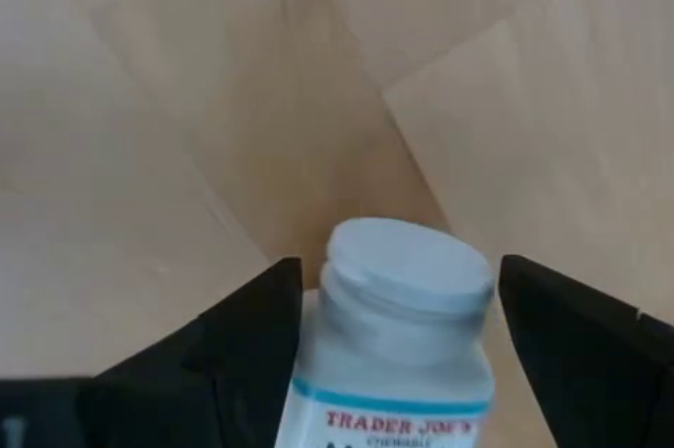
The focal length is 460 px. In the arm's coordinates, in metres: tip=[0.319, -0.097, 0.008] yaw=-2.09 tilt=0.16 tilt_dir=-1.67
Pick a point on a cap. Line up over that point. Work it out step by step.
Cap: at (412, 263)
Spot straight below the gripper: (403, 282)
Error right in the picture ≈ 0.000 m
Error up in the picture ≈ 0.007 m
Picture right, in the arm's axes = (cos(yaw), sin(yaw)) = (cos(-2.09), sin(-2.09)) = (-0.496, -0.868)
Picture up, in the arm's axes = (-sin(yaw), cos(yaw)) = (0.868, -0.496)
Move = error right × picture right + error up × picture up = 0.000 × (-0.496, -0.868) + 0.007 × (0.868, -0.496) = (0.006, -0.003) m
New position = tip + move = (0.319, -0.097) + (0.006, -0.003) = (0.325, -0.100) m
Length of the move = √(0.006² + (-0.003)²) = 0.007 m
Lined up before the move (within 0.02 m)? 0.007 < 0.02, so yes
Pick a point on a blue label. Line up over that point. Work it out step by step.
Blue label: at (394, 402)
Spot straight below the gripper: (403, 282)
Error right in the picture ≈ -0.007 m
Error up in the picture ≈ -0.016 m
Picture right, in the arm's axes = (cos(yaw), sin(yaw)) = (cos(-2.09), sin(-2.09)) = (-0.496, -0.868)
Picture up, in the arm's axes = (-sin(yaw), cos(yaw)) = (0.868, -0.496)
Move = error right × picture right + error up × picture up = -0.007 × (-0.496, -0.868) + (-0.016) × (0.868, -0.496) = (-0.010, 0.014) m
New position = tip + move = (0.319, -0.097) + (-0.010, 0.014) = (0.309, -0.083) m
Length of the move = √((-0.010)² + 0.014²) = 0.017 m
Lined up before the move (within 0.02 m)? 0.017 < 0.02, so yes
